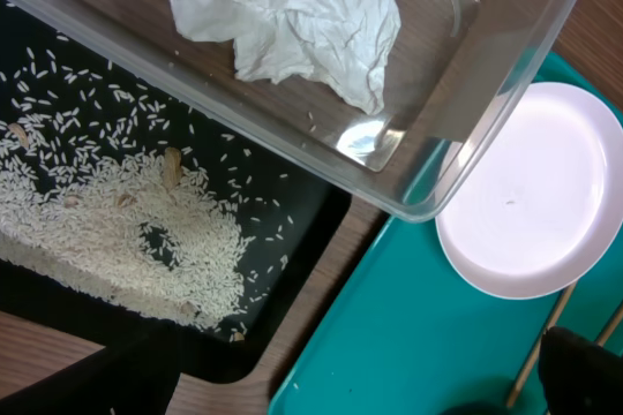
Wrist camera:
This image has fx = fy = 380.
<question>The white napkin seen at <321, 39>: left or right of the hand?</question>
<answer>Left</answer>
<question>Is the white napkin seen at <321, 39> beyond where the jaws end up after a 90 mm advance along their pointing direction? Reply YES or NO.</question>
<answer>YES</answer>
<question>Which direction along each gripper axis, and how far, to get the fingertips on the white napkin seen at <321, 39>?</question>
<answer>Left: 28 mm; up: 64 mm; forward: 217 mm</answer>
